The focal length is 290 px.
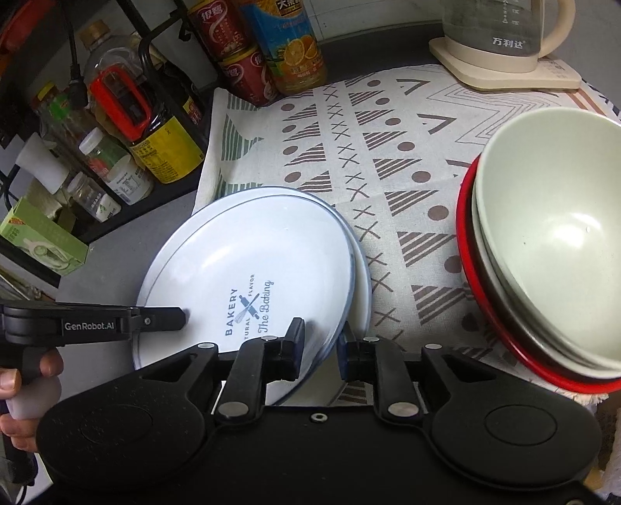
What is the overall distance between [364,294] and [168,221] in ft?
0.974

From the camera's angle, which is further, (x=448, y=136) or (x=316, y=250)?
(x=448, y=136)

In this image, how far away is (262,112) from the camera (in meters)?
0.377

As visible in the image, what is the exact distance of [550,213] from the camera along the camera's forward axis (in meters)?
0.154

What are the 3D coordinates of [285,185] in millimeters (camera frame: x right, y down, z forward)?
(-35, -75, 296)

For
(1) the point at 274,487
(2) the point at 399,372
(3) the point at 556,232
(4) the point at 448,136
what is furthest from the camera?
(4) the point at 448,136

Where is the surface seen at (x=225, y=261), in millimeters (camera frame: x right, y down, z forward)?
(-73, 4, 216)

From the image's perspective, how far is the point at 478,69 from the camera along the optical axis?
27.6cm

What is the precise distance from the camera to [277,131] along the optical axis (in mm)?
351

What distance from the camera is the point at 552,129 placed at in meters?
0.123

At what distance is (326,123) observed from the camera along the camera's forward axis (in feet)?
1.077

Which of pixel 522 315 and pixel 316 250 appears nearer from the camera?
pixel 522 315

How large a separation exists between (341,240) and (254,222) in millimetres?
79

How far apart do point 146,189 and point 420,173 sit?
1.209 feet

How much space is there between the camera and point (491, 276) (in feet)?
0.359

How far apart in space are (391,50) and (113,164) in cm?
45.9

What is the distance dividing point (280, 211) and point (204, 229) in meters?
0.069

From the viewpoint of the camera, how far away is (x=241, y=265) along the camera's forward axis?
0.211 m

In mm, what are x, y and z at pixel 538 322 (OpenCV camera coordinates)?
(84, 25, 85)

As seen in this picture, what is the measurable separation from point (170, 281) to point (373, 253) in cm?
16.7

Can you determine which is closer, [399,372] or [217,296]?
[399,372]

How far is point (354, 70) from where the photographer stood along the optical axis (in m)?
0.369

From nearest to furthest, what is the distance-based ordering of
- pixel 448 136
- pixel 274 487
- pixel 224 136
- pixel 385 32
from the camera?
pixel 274 487 → pixel 448 136 → pixel 224 136 → pixel 385 32
